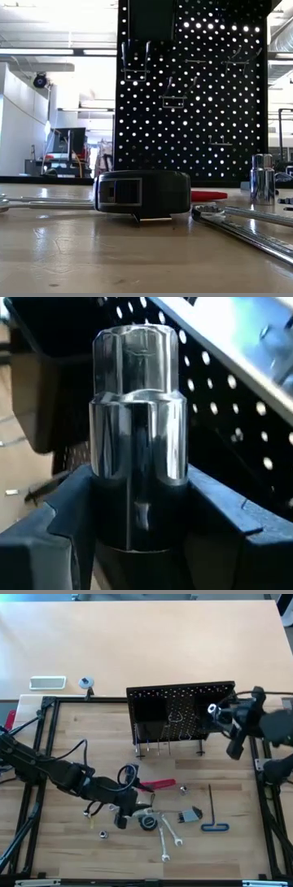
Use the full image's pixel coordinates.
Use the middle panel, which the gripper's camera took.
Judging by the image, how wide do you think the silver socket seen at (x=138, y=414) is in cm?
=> About 2.7 centimeters.
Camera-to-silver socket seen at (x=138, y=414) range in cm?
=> That's 7.8 centimeters.
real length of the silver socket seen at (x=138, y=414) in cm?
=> 6.0 centimeters.
